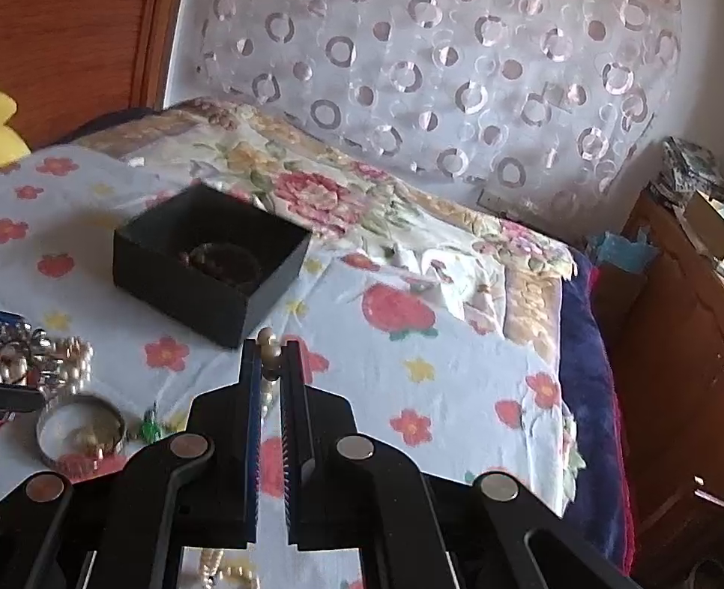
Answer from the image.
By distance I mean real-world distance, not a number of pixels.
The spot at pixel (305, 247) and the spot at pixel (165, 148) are 859 mm apart.
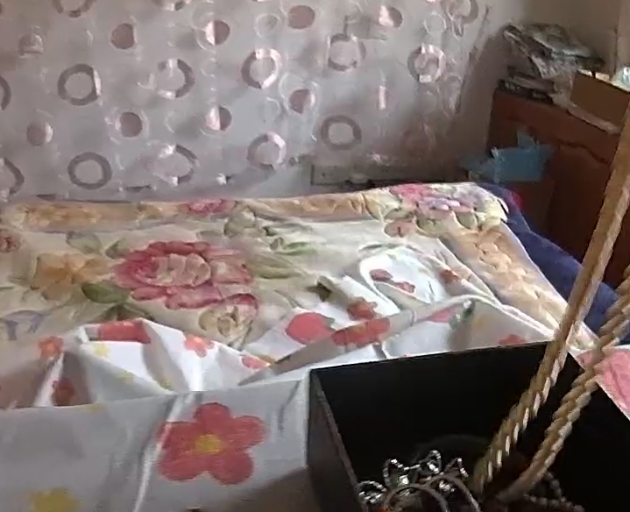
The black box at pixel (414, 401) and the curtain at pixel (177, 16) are 1811 mm apart.
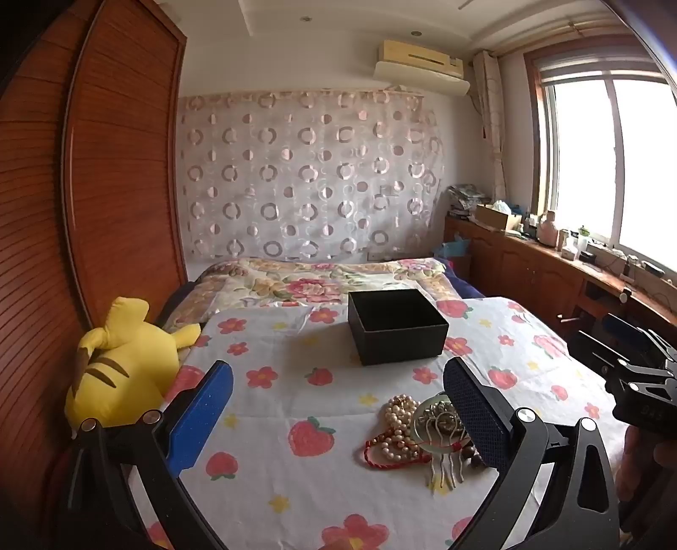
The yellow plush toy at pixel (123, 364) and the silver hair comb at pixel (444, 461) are 644 mm apart.
